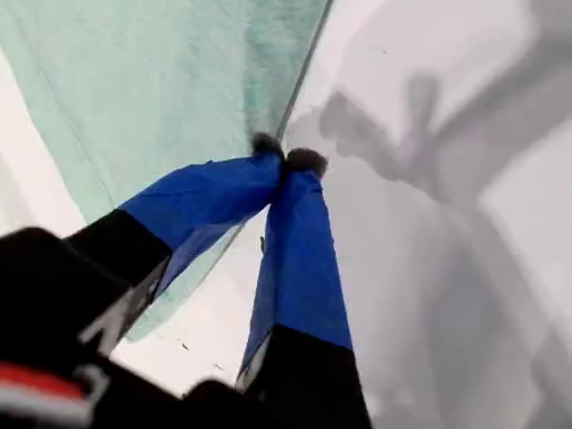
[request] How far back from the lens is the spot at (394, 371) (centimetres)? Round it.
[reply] 20
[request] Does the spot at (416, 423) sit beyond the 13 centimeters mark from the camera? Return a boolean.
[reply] true
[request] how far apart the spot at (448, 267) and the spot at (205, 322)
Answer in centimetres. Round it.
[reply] 13
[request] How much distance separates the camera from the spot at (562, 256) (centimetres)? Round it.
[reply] 15
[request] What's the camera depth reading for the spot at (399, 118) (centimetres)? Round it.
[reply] 17
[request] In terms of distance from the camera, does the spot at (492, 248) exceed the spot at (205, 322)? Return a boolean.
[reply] false
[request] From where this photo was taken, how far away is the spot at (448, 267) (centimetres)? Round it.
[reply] 18
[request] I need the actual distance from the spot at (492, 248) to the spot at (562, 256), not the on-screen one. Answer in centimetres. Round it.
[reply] 2
